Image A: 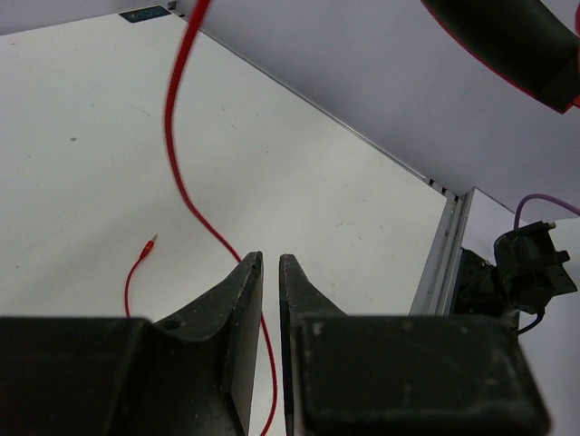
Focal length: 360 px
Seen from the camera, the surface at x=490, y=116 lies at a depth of 62.4 centimeters.
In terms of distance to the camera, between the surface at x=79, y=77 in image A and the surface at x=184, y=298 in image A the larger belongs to the surface at x=79, y=77 in image A.
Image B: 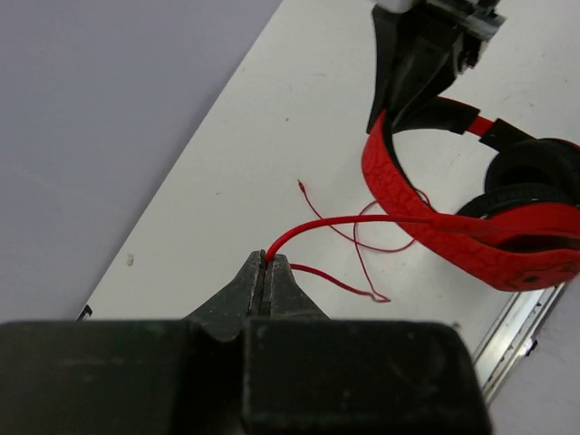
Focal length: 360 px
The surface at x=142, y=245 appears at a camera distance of 80.8 centimeters.
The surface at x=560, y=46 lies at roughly 50.8 centimeters from the camera.
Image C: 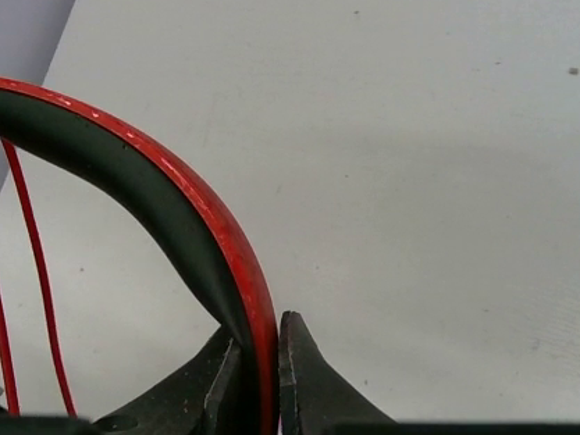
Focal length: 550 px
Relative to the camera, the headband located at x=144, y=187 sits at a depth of 12.0 centimeters.
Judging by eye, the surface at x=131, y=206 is 12.4 centimeters from the camera.
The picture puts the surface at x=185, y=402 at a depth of 8.7 centimeters.
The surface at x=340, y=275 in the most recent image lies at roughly 44.5 centimeters from the camera.
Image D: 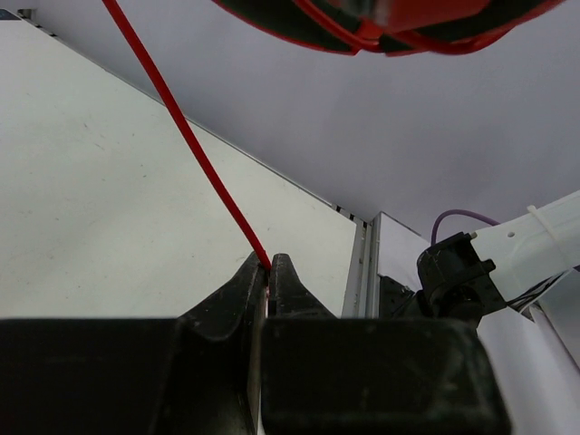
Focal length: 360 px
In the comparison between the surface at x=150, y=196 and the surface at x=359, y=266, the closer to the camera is the surface at x=150, y=196.
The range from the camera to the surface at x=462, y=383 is 3.0 centimeters.
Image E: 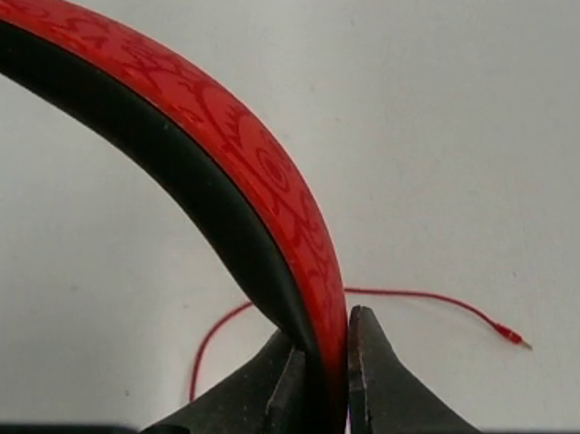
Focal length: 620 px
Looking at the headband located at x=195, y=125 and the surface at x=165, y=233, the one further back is the surface at x=165, y=233.
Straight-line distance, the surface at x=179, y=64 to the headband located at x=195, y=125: 1.8 centimeters.
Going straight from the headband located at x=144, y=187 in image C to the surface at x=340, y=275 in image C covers 33.7 centimeters.
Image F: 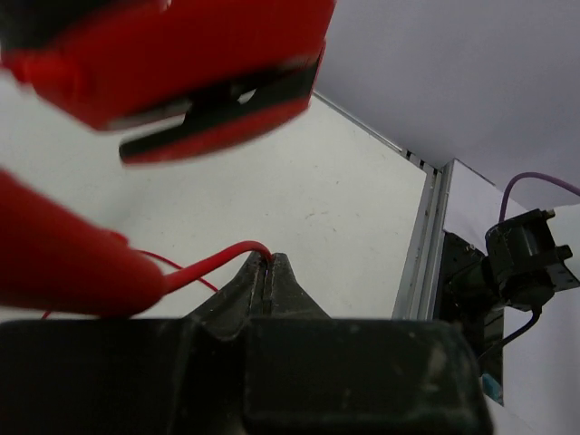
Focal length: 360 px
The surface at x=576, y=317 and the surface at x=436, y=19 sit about 50.8 centimeters from each other.
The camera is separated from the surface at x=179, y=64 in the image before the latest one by 11.5 centimeters.
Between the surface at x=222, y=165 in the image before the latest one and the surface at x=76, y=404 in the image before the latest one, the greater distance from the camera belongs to the surface at x=76, y=404 in the image before the latest one.
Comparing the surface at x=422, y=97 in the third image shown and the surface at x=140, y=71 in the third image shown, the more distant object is the surface at x=140, y=71 in the third image shown.
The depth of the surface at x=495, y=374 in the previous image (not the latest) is 41.5 centimeters.
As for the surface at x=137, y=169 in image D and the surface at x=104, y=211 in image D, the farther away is the surface at x=137, y=169 in image D.
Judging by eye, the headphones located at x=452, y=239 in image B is 24.5 centimeters from the camera.
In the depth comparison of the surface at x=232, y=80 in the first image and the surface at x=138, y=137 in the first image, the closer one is the surface at x=138, y=137 in the first image.
